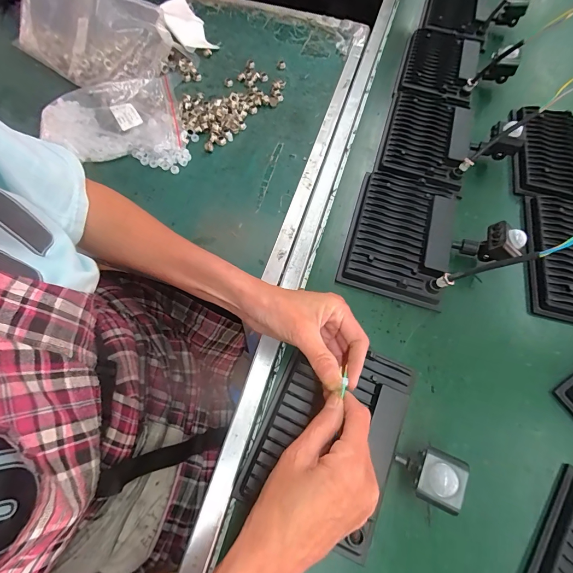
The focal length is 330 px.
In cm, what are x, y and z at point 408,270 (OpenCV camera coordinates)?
(14.7, -1.9, 39.8)

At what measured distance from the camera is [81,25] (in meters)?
0.500

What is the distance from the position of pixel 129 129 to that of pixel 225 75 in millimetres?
199

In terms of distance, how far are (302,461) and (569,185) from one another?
525 mm

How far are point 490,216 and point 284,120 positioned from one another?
33.3cm

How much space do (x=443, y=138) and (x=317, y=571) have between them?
0.561 meters

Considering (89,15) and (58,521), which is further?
(89,15)

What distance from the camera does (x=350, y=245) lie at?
41.5 cm

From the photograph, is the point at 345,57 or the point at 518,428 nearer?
the point at 518,428

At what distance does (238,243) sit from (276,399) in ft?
0.635

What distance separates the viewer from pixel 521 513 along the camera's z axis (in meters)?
0.308

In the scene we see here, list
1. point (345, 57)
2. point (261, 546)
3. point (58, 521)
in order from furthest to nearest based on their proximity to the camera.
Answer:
point (345, 57) > point (261, 546) > point (58, 521)

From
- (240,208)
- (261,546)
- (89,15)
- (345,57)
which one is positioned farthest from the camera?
(345,57)

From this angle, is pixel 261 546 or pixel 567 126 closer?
pixel 261 546

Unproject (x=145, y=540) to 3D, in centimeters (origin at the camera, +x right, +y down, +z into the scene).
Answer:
(-16.0, 28.7, 37.4)

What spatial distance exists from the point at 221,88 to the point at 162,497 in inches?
23.14

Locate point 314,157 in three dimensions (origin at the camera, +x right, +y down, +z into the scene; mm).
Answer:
(41, -187, 479)

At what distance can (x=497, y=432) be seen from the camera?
1.127 ft

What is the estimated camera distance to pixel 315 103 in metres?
0.535

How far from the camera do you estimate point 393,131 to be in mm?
521

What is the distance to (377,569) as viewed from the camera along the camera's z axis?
29.0cm

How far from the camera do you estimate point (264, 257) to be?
16.00 inches

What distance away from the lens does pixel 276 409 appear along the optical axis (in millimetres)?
326
